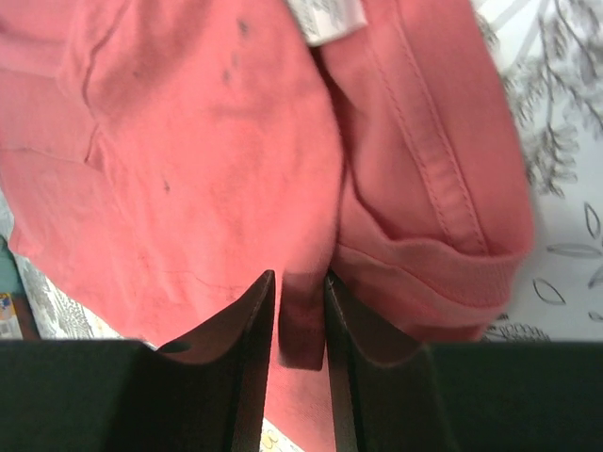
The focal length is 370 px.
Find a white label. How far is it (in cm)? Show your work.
Pixel: (325, 21)
Opposite edges: (298, 23), (366, 23)
Span in the image = 366 - 298 = 68 px
Actual span ≈ 2.1 cm
Depth = focal length × actual span / span in the image = 370 × 2.1 / 68 = 11.4 cm
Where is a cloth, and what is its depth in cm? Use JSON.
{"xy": [185, 155], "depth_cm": 18.7}
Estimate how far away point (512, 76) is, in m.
0.10
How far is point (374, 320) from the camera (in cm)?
9.2
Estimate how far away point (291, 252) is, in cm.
14.5
